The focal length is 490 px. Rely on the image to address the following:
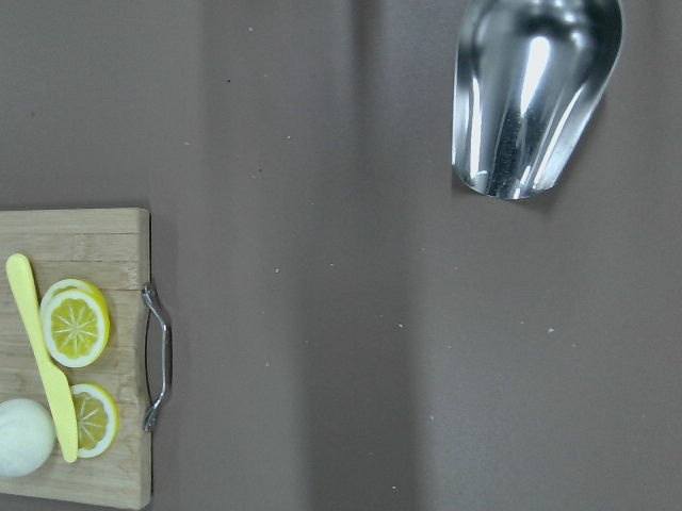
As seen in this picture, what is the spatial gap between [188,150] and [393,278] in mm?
193

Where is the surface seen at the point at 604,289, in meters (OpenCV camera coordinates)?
(0.177, 0.024, 0.332)

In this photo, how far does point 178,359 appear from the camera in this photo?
39.4 cm

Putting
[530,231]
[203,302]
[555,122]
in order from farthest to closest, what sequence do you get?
[203,302] → [530,231] → [555,122]

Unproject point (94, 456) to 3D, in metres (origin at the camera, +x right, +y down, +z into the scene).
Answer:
(-0.196, 0.160, 0.388)

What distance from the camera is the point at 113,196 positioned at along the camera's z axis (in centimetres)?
40.8

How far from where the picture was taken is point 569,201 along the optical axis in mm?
337

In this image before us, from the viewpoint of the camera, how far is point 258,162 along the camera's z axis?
0.382m

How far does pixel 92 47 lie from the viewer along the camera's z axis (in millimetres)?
413

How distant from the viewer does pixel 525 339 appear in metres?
0.342

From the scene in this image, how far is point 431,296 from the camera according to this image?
355mm

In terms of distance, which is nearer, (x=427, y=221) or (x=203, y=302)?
(x=427, y=221)

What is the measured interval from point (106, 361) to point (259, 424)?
0.433 feet

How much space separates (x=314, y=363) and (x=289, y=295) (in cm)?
5.5

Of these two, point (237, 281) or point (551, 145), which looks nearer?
point (551, 145)

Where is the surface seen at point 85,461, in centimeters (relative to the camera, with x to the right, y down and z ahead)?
(-20.5, 16.6, 39.3)

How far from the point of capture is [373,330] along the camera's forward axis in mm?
363

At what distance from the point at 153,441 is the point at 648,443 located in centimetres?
36.4

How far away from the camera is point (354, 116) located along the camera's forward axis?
36.7 centimetres

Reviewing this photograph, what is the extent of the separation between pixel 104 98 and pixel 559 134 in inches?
13.95

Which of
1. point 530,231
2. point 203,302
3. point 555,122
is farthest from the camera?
point 203,302

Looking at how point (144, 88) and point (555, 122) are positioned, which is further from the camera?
point (144, 88)

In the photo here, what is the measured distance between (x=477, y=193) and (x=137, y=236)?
0.261 m
